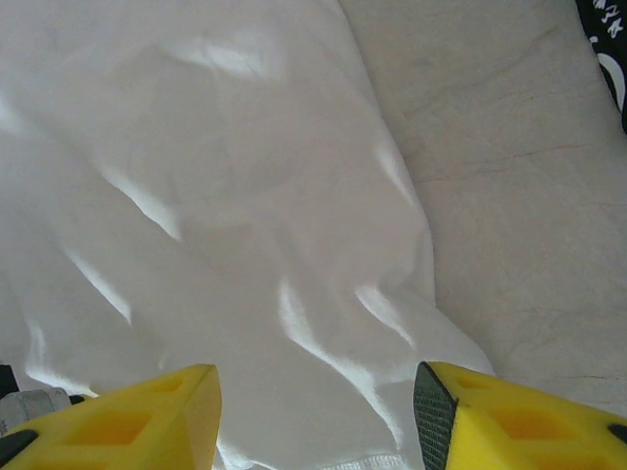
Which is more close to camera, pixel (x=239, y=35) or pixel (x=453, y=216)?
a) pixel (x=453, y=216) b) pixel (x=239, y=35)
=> a
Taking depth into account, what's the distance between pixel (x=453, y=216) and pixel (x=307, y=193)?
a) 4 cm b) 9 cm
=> b
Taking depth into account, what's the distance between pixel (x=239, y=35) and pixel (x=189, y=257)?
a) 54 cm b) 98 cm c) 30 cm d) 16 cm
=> d
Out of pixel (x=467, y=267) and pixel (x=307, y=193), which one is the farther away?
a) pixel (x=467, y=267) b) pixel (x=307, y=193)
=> b
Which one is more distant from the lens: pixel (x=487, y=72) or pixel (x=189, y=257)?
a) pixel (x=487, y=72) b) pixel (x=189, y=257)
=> b
